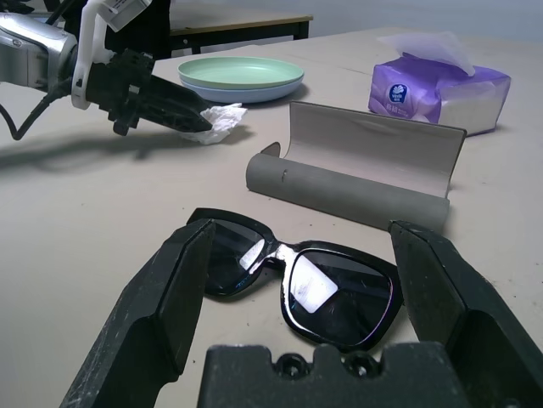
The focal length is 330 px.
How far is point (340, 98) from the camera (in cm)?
48.6
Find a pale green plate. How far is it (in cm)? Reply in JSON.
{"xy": [217, 72], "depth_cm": 54.5}
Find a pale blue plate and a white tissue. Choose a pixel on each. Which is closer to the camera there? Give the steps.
Pale blue plate: pixel (266, 93), depth ~ 44.2 cm
White tissue: pixel (225, 118), depth ~ 35.8 cm
Compare the depths: 35.8 < 44.2
Closer to the camera: white tissue
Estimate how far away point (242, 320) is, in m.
0.17
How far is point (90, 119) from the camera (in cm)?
40.8
